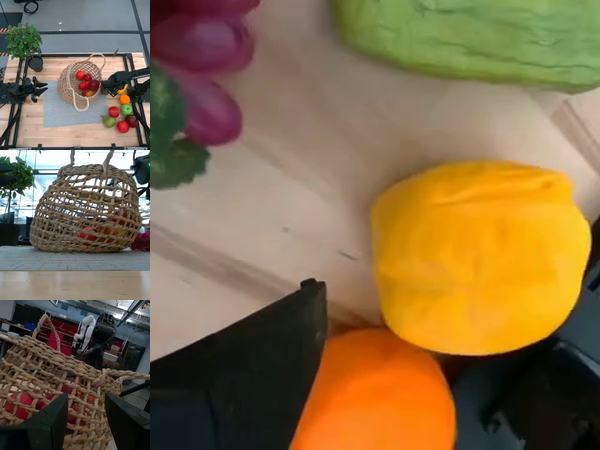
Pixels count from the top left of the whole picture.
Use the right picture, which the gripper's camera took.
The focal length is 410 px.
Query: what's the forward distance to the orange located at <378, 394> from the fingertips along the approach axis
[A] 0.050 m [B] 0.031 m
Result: [B]
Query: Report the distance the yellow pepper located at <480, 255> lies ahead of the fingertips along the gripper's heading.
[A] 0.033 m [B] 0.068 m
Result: [A]
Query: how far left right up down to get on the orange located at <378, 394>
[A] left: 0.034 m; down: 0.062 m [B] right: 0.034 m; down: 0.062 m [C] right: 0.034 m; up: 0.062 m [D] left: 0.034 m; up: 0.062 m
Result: [A]
